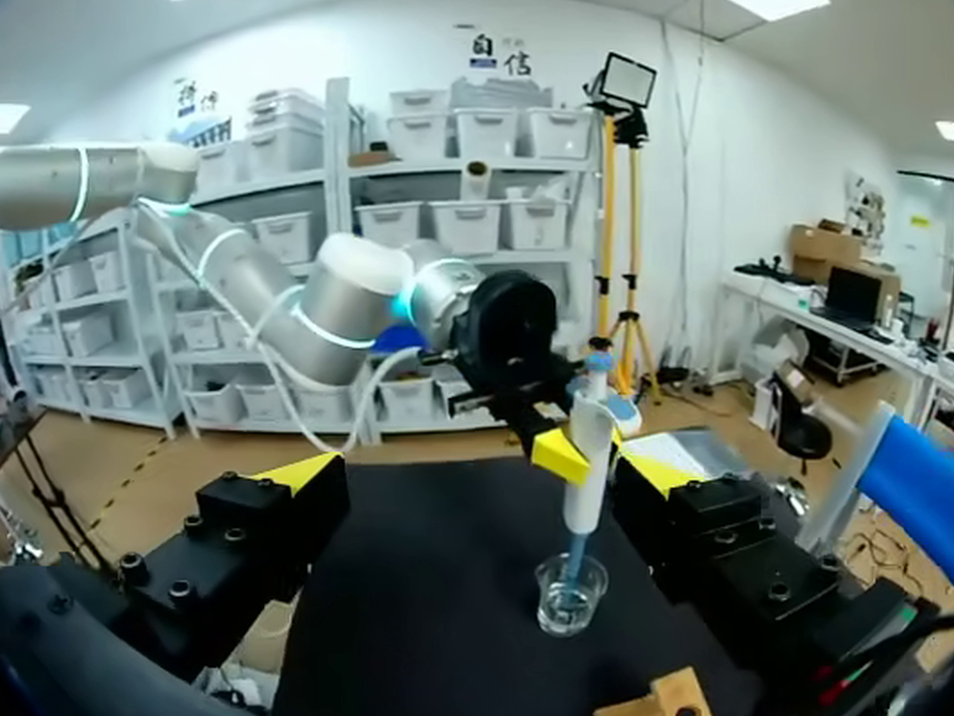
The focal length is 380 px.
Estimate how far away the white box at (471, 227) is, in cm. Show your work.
Real size ≈ 26.0 cm
Endpoints: (436, 227), (499, 227)
Size in the image = 499 − 436 = 63 px
Depth = focal length × real size / size in the image = 380 × 26.0 / 63 = 156.8 cm
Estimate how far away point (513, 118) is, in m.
1.491
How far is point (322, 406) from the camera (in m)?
1.798
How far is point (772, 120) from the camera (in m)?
2.044
